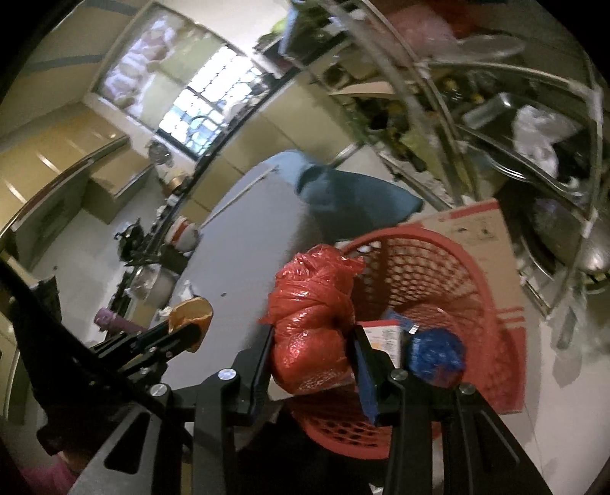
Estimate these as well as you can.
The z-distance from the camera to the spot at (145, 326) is 33.4 inches.
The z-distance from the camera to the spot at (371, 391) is 2.8 inches.
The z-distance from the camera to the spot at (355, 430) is 7.6 inches.
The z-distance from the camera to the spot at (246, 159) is 59.8 inches.
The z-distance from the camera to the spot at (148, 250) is 42.5 inches.
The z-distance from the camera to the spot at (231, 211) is 24.6 inches.
